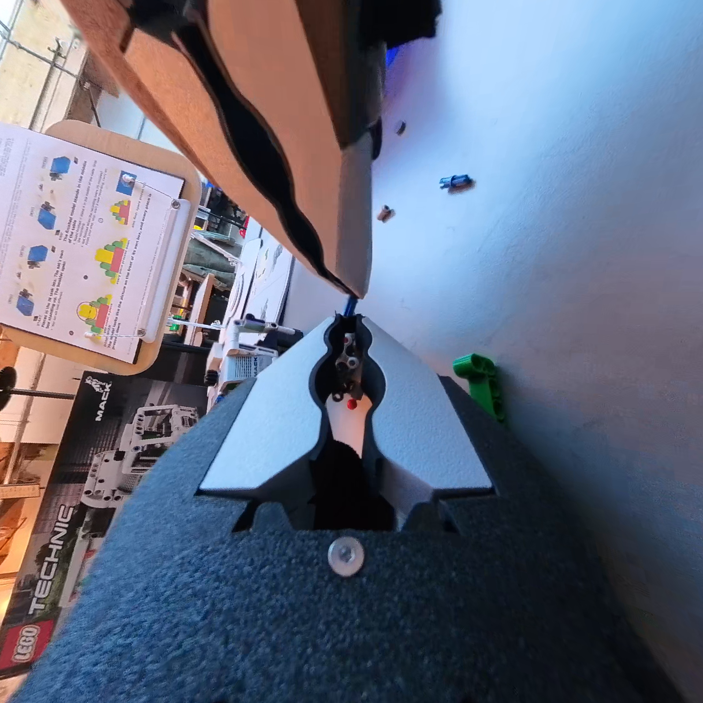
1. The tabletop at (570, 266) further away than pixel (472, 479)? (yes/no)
Yes.
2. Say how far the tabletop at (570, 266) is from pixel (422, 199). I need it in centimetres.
9.9 centimetres.
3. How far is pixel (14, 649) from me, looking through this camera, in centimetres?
34.3 centimetres.
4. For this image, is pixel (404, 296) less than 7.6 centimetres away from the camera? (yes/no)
No.
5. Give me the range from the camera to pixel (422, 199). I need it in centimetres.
17.0 centimetres.
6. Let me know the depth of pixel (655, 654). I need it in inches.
2.6 inches.
